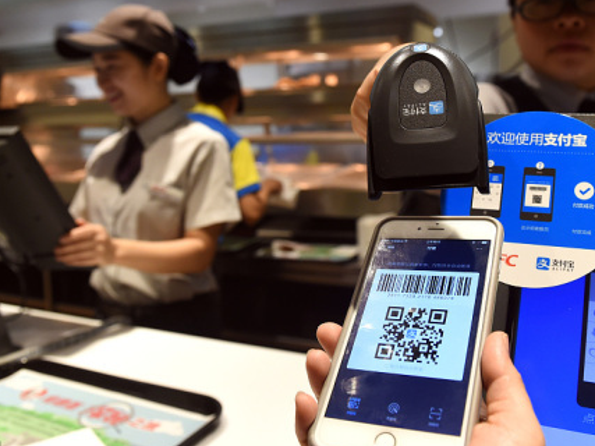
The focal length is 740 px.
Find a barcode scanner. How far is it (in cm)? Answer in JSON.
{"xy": [425, 124], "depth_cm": 51.7}
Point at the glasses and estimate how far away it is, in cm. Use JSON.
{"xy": [572, 2], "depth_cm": 96.4}
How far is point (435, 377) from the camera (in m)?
0.50
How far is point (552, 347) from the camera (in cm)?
56.5
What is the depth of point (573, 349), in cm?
56.0
